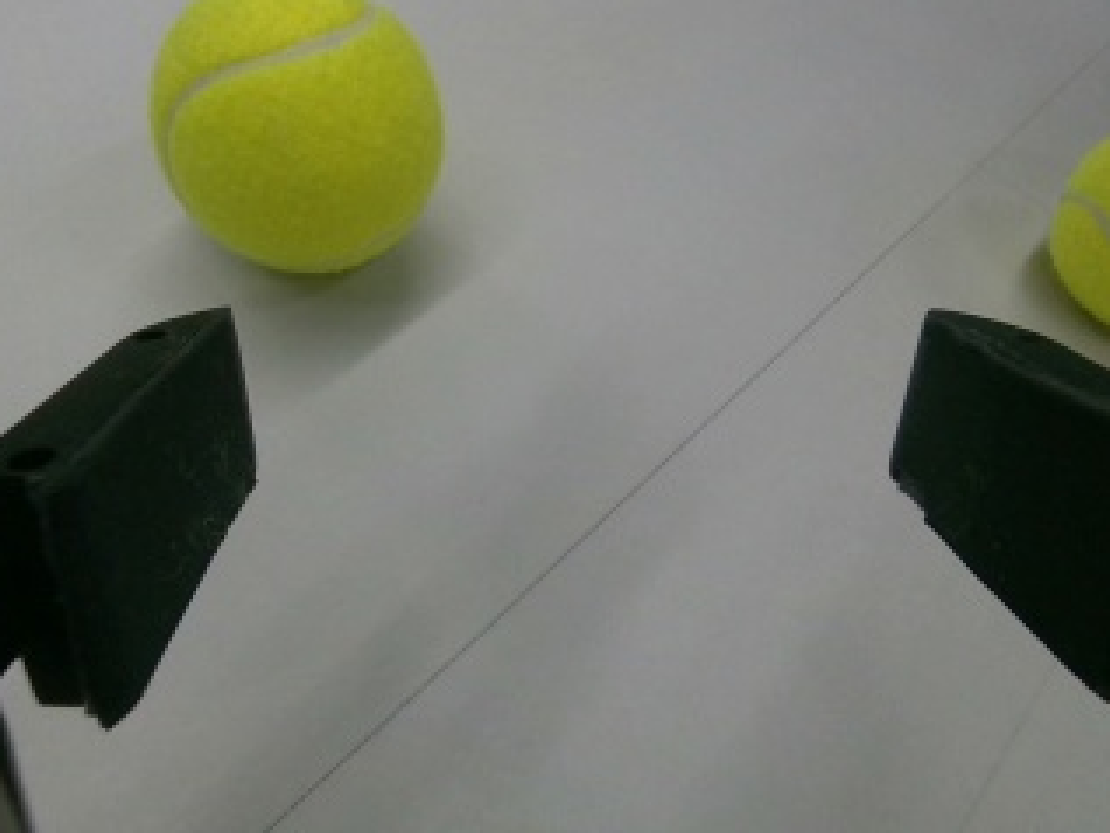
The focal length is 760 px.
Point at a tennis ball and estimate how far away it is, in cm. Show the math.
Pixel: (295, 113)
Edge pixels: (155, 133), (442, 133)
Span in pixels = 442 − 155 = 287 px
Physical span ≈ 6.1 cm
Distance from the camera = focal length × physical span ÷ span in pixels = 760 × 6.1 ÷ 287 = 16.2 cm
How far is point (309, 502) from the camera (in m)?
0.166
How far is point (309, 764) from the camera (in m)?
0.139
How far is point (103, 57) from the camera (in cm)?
23.6
